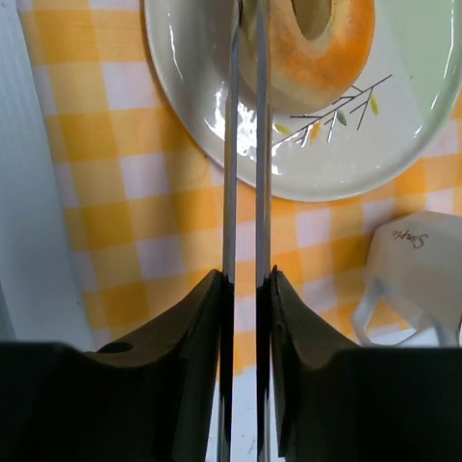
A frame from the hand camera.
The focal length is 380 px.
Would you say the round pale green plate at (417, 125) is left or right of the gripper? right
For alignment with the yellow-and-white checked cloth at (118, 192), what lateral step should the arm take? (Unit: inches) left by 3.1 inches
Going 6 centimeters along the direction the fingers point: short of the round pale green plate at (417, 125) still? yes
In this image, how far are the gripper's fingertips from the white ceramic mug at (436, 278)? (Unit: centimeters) approximately 10.9 centimeters
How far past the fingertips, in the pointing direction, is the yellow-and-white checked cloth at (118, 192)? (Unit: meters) approximately 0.078 meters
